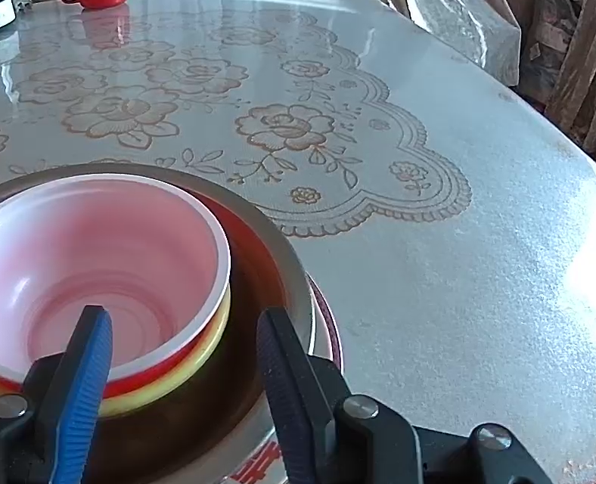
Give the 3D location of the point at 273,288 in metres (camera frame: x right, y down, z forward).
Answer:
(-0.010, 0.019, 0.189)

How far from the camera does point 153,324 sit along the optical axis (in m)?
0.207

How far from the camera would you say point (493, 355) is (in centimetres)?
24.7

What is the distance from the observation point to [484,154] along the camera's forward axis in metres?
0.414

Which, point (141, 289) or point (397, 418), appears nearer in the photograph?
point (397, 418)

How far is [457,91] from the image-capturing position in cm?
52.2

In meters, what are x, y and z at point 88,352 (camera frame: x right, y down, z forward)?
(-0.044, 0.025, 0.091)

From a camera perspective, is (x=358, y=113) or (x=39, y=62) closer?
(x=358, y=113)

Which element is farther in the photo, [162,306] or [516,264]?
[516,264]

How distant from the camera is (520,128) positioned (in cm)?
46.7

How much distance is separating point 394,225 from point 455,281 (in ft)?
0.201

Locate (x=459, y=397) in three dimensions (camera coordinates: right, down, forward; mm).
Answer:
(88, 81, 225)

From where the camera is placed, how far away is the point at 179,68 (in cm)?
49.5

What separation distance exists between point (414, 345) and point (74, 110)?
37.3 centimetres

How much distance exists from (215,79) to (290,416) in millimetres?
450

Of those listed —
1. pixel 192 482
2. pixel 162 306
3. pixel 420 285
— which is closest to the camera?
pixel 192 482

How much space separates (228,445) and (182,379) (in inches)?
1.20

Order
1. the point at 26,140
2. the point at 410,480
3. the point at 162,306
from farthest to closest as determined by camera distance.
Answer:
1. the point at 26,140
2. the point at 162,306
3. the point at 410,480

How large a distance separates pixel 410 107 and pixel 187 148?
0.246m

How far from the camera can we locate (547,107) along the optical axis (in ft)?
7.372

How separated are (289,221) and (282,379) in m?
0.221

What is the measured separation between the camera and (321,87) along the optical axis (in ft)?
1.590

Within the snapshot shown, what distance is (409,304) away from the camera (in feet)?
0.885
